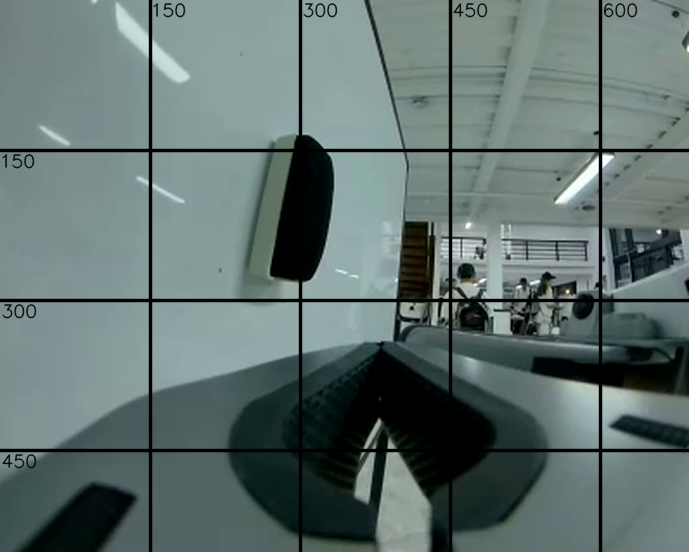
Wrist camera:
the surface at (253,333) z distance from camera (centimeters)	20.5
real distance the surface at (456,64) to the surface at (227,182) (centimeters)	210.7
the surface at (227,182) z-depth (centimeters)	15.9
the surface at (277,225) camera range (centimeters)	18.7
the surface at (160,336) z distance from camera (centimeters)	13.1
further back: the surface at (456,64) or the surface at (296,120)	surface at (456,64)
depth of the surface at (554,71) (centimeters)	116.0
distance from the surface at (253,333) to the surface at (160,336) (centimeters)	8.0
